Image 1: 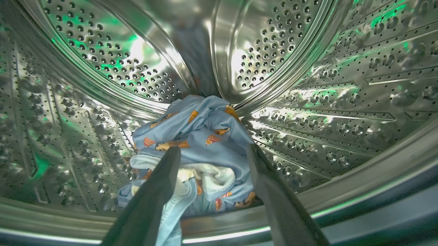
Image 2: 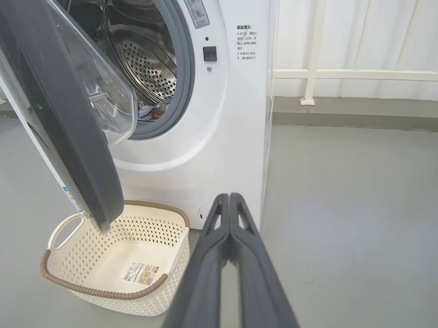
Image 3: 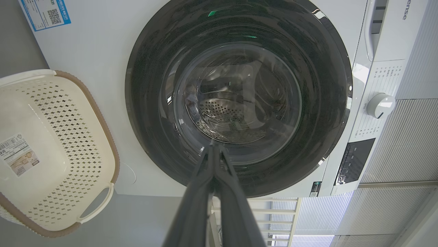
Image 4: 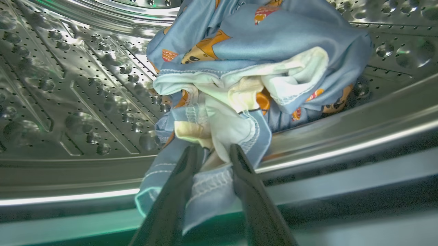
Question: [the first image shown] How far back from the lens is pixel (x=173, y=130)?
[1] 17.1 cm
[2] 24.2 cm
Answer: [2] 24.2 cm

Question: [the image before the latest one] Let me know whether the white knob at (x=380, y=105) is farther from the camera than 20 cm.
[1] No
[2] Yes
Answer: [2] Yes

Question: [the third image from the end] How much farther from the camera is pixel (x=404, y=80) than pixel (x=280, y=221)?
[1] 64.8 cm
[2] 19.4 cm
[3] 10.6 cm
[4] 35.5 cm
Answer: [4] 35.5 cm

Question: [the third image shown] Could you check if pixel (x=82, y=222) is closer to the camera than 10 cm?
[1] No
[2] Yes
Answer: [1] No

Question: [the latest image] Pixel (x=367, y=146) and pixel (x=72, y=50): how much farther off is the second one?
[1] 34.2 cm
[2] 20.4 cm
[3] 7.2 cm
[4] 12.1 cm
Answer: [4] 12.1 cm

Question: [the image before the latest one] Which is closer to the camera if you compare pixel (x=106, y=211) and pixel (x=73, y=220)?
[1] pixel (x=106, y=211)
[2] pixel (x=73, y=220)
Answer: [2] pixel (x=73, y=220)

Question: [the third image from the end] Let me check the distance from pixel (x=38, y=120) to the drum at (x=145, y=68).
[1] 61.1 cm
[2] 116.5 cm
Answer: [1] 61.1 cm

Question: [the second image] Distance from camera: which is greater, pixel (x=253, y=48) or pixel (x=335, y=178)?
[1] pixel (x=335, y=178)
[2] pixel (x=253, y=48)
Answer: [1] pixel (x=335, y=178)

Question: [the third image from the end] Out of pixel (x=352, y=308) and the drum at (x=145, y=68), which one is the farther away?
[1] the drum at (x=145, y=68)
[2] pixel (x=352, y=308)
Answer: [1] the drum at (x=145, y=68)

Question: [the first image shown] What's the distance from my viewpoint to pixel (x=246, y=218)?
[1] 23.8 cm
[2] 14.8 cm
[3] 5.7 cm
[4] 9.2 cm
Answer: [2] 14.8 cm

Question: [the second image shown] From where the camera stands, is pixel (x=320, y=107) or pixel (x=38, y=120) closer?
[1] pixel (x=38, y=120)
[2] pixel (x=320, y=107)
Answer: [1] pixel (x=38, y=120)

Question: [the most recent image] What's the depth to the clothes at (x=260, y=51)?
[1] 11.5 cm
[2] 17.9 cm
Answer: [1] 11.5 cm

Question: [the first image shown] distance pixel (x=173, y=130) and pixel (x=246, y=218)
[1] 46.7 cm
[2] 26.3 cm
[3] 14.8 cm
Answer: [3] 14.8 cm

